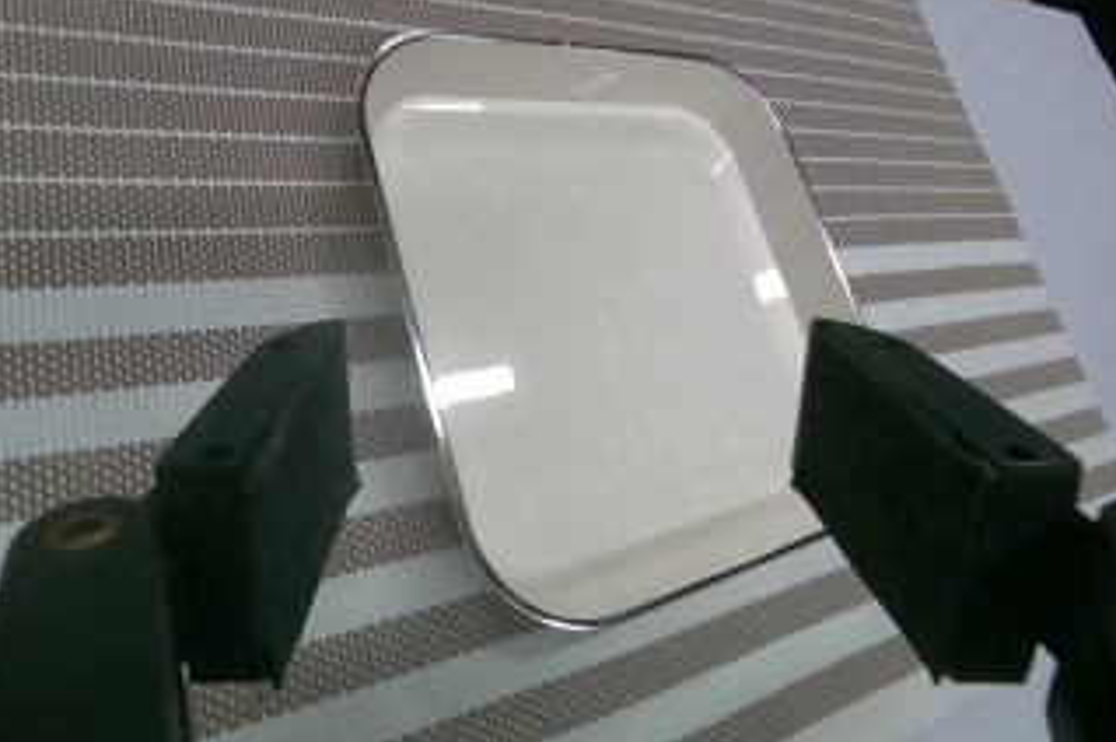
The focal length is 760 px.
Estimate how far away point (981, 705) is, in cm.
23.2
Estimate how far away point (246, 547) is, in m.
0.07
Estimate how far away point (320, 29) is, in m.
0.20
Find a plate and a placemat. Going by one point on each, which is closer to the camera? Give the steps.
Plate: at (599, 288), depth ≈ 21.6 cm
Placemat: at (22, 169), depth ≈ 15.8 cm
Compare the depths: 15.8 < 21.6
Closer: placemat
